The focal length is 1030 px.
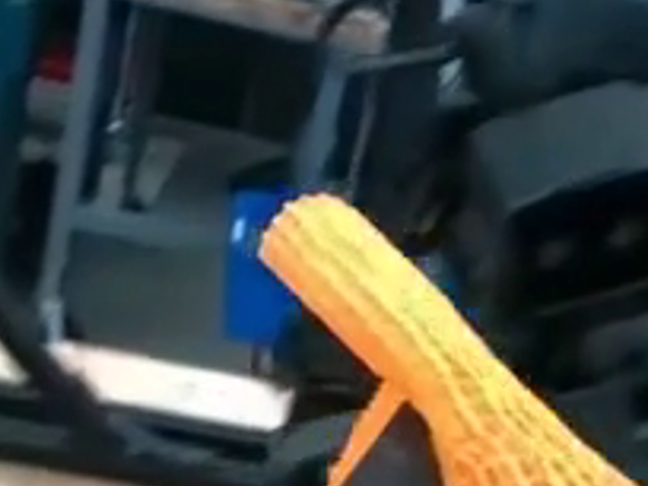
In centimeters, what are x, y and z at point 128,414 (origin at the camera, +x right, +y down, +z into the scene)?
(-12.9, 11.4, 68.5)

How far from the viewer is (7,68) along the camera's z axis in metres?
2.304

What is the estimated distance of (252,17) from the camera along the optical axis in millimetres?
2297

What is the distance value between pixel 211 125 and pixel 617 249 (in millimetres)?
3103

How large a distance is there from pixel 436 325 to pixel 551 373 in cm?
16.1

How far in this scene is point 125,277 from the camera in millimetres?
2913

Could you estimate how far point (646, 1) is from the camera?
0.298 m

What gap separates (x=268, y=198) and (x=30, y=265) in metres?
0.674

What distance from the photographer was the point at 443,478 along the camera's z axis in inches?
3.43

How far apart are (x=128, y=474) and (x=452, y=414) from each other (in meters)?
0.585

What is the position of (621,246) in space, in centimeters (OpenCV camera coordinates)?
(7.5, 0.1, 25.6)

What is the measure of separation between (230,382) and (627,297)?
554 mm

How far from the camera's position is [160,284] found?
9.557ft

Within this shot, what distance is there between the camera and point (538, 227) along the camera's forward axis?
24.7 centimetres

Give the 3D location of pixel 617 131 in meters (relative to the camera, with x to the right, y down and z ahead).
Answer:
(0.072, -0.027, 0.249)

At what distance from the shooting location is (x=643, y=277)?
26.4 centimetres

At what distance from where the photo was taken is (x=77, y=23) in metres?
2.520
